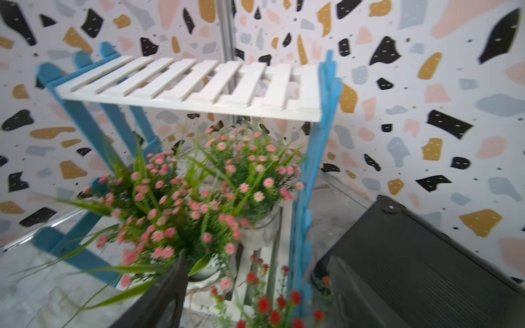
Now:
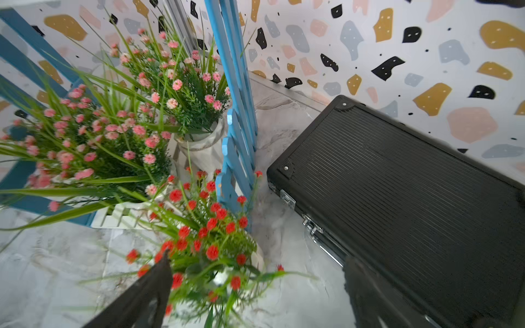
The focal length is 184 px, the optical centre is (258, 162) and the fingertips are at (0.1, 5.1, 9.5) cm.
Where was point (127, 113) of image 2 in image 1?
[209, 193]
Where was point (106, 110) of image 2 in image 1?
[187, 184]
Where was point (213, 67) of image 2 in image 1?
[287, 162]
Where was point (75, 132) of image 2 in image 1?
[156, 200]
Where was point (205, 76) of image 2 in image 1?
[281, 169]
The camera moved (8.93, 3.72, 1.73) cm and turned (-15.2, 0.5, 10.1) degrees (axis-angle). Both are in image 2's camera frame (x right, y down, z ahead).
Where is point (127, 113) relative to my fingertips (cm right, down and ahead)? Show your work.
Same point in image 1: (209, 193)
Lens distortion: small
With the camera's turn undone = (209, 193) rotated by (15.2, -0.5, -10.1) degrees = (210, 152)
Disparity in x = 210 - 127 = 83 px
Pixels from centre = 210 - 258 = -48 px
Depth = (focal length * move right - pixels from centre * move ahead) / disparity = (184 * 8.93 - (-48) * 1.73) / 83 = (1643.12 - (-83.04)) / 83 = 1726.16 / 83 = 20.8 cm
Right of the camera ~ -14.9 cm
Down from the camera ~ -5.2 cm
From the fingertips = (right, down, depth) - fingertips = (-14.9, -5.2, 20.8) - (0.1, 5.1, 9.5) = (-15.0, -10.3, 11.3) cm
Between the fingers? no
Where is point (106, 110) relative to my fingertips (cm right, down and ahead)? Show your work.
Same point in image 1: (187, 184)
Lens distortion: small
With the camera's turn undone = (187, 184) rotated by (15.2, -0.5, -10.1) degrees = (186, 147)
Disparity in x = 186 - 106 = 80 px
Pixels from centre = 186 - 258 = -72 px
Depth = (focal length * move right - pixels from centre * move ahead) / disparity = (184 * 8.93 - (-72) * 1.73) / 80 = (1643.12 - (-124.56)) / 80 = 1767.68 / 80 = 22.1 cm
Right of the camera ~ -18.3 cm
Down from the camera ~ -5.8 cm
From the fingertips = (right, down, depth) - fingertips = (-18.3, -5.8, 22.1) - (0.1, 5.1, 9.5) = (-18.4, -10.9, 12.6) cm
Between the fingers? no
